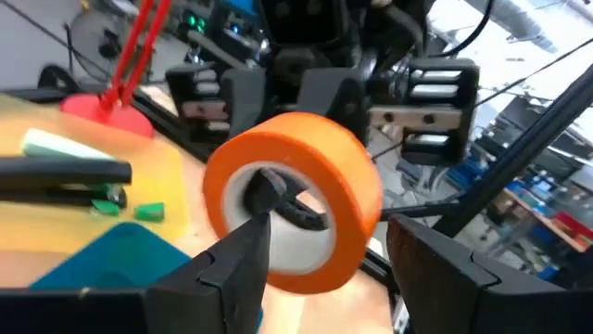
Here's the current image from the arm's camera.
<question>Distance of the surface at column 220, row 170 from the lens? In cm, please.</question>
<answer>The surface at column 220, row 170 sits about 10.0 cm away.</answer>
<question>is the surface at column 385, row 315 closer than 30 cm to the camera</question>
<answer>no</answer>
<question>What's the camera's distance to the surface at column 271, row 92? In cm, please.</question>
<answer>About 16.8 cm from the camera.</answer>
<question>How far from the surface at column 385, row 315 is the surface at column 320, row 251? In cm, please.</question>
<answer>roughly 54.7 cm</answer>
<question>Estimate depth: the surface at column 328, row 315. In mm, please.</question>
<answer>I'd estimate 480 mm.</answer>
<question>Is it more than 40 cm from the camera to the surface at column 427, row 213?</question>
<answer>yes</answer>
